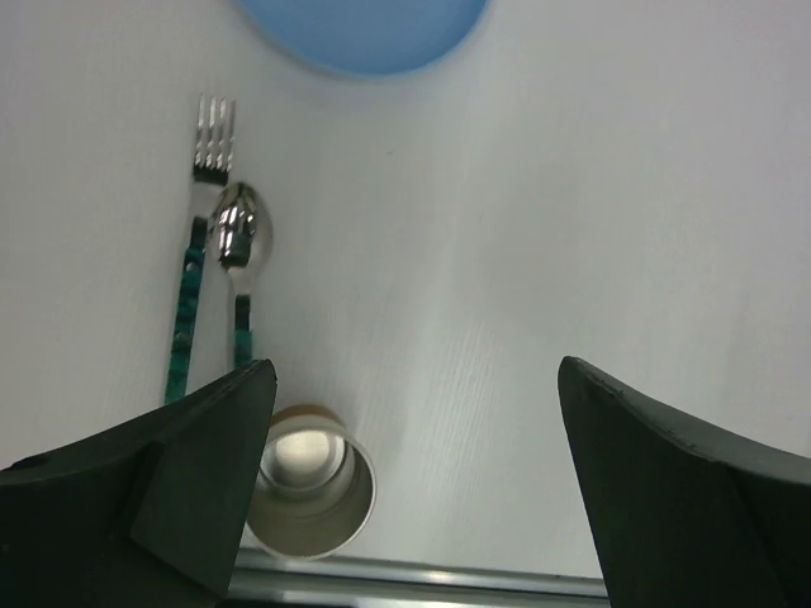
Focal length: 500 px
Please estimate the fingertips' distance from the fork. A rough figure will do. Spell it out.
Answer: two hundred fifty-seven millimetres
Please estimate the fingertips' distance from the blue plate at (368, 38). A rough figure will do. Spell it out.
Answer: two hundred ninety-eight millimetres
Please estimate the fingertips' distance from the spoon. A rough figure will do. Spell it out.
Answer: two hundred twelve millimetres
